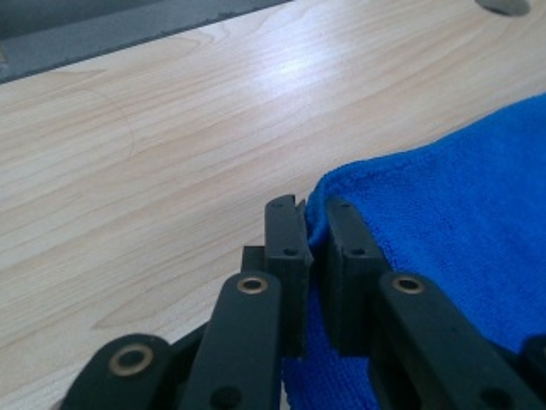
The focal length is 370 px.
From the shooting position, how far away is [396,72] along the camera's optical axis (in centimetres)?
26.4

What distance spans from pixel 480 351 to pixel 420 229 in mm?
129

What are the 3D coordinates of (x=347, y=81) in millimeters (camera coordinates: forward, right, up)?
(256, 51, 85)

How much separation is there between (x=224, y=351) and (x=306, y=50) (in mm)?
258

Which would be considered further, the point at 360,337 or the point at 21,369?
the point at 21,369

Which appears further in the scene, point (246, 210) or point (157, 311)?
point (246, 210)

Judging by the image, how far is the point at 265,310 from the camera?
0.215 feet

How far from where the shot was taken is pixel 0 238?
176mm

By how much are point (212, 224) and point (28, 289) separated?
3.43 inches

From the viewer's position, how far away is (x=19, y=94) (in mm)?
231

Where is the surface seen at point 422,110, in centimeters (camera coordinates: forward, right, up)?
(24.4, 9.8, 6.2)

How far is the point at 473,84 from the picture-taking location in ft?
0.858

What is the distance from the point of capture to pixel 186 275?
6.73 inches

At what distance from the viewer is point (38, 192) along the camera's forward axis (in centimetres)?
19.2

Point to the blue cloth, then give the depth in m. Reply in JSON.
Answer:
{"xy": [504, 248], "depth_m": 0.175}

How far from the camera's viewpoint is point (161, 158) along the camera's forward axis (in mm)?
209

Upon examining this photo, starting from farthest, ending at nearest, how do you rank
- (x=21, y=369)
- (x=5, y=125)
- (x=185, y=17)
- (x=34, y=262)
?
(x=185, y=17) → (x=5, y=125) → (x=34, y=262) → (x=21, y=369)

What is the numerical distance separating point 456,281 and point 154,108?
19.4cm
